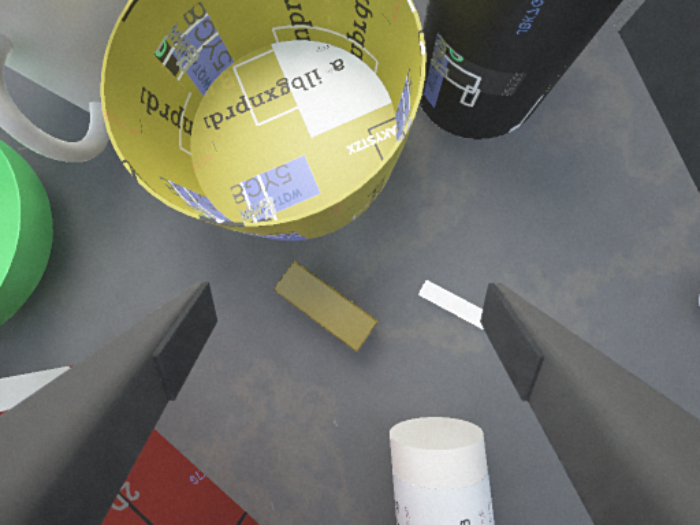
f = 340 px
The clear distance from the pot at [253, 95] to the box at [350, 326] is 1.2 centimetres.
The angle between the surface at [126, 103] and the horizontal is 85°.
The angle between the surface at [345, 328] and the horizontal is 0°.
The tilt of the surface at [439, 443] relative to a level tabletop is 89°.
